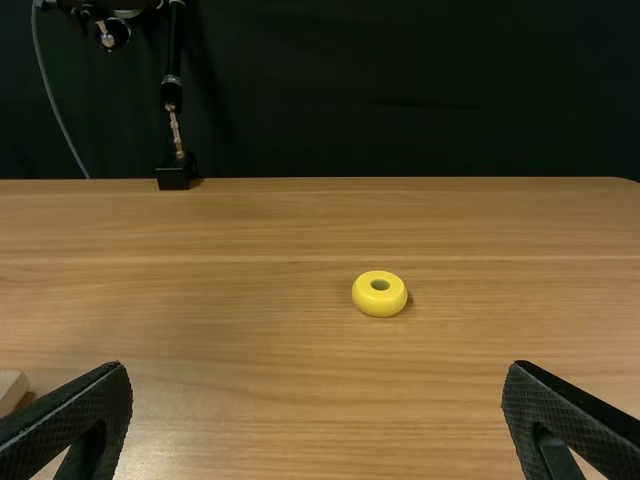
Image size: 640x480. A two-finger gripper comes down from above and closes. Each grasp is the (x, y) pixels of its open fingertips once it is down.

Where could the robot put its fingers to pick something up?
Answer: [[340, 296], [418, 304]]

